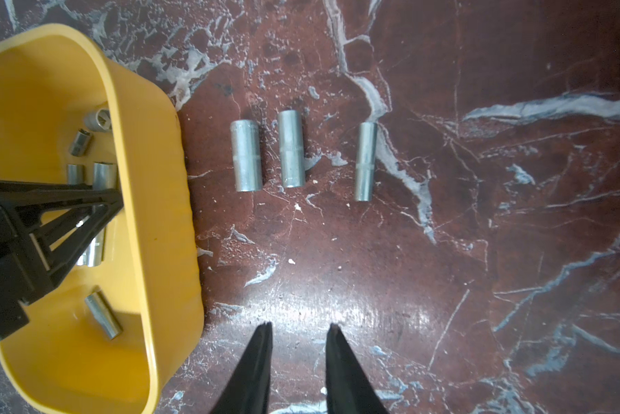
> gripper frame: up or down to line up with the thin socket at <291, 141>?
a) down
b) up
b)
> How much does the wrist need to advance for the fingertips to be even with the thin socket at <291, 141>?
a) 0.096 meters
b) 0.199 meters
a)
